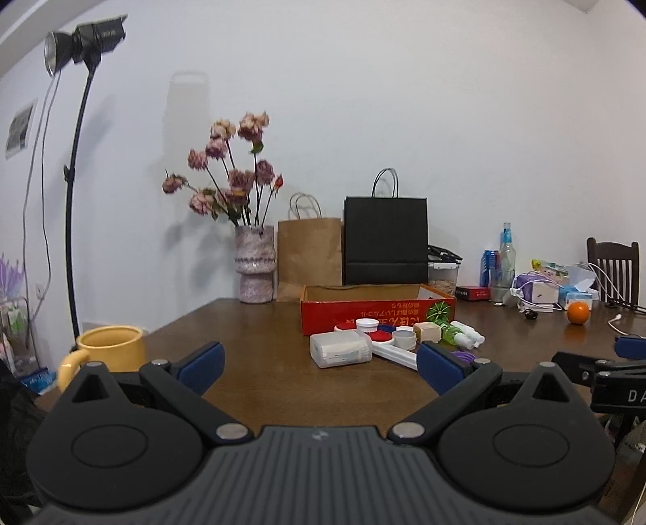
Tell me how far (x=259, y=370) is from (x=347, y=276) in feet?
1.68

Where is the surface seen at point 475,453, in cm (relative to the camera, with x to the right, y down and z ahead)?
(3.1, 3.8, 4.7)

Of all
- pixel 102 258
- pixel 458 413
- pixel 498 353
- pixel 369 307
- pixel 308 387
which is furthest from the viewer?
pixel 102 258

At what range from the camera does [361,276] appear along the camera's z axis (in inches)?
34.86

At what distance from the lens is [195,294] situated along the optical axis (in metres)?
1.03

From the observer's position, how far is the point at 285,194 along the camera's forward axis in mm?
983

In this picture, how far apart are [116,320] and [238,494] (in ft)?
4.43

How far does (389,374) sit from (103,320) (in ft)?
4.12

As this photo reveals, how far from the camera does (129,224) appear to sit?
3.347 feet

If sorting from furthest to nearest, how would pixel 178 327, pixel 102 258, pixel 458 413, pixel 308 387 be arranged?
pixel 102 258 > pixel 178 327 > pixel 308 387 > pixel 458 413

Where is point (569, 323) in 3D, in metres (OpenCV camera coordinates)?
(0.611, 0.133, 0.551)

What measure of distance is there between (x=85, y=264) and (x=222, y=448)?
1438 mm

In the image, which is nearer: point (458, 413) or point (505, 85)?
point (458, 413)

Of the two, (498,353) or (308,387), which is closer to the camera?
(308,387)

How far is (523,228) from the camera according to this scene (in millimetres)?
947

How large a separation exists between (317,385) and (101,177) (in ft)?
4.16

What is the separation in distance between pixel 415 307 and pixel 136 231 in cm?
104.3

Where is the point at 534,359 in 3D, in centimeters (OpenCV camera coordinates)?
(35.2, 14.9, 39.2)

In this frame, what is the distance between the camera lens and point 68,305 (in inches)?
41.97

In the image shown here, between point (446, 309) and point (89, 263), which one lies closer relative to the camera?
point (446, 309)

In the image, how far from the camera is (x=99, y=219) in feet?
3.36

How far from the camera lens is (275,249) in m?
0.98

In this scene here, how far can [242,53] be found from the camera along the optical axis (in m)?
0.94
